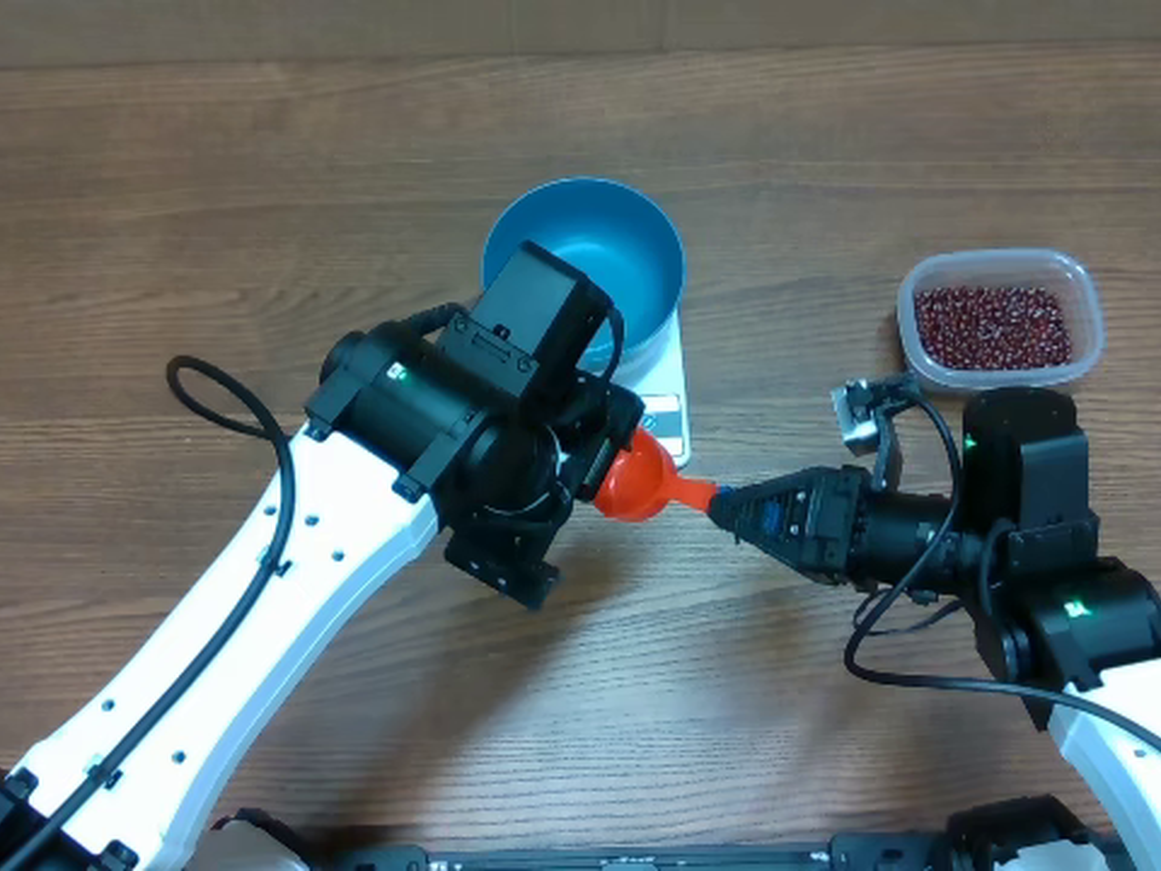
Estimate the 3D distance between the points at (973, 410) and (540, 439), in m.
0.236
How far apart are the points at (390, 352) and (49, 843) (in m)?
0.241
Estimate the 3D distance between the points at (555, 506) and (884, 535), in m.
0.195
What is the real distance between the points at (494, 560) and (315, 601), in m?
0.227
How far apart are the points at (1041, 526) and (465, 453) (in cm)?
31.8
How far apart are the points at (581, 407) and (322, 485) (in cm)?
21.9
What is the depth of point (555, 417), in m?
0.637
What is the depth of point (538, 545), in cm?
62.0
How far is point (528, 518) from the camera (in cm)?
62.4
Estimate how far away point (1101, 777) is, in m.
0.526
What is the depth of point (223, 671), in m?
0.414
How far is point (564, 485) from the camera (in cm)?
61.6
